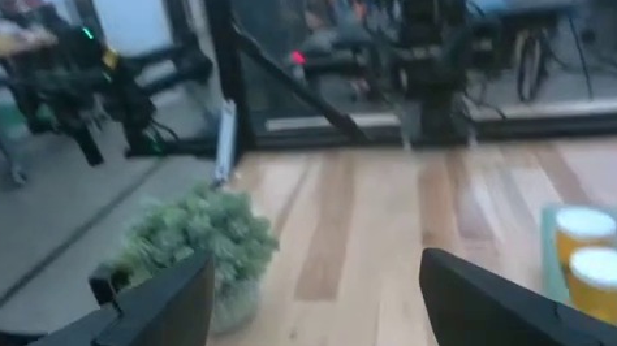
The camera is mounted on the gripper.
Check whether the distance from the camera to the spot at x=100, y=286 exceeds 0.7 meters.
no
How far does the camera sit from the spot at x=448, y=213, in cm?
56.6
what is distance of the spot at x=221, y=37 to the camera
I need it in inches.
29.1
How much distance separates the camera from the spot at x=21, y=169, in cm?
280.0
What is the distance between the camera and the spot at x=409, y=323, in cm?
40.5
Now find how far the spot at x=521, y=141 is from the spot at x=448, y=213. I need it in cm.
26.4
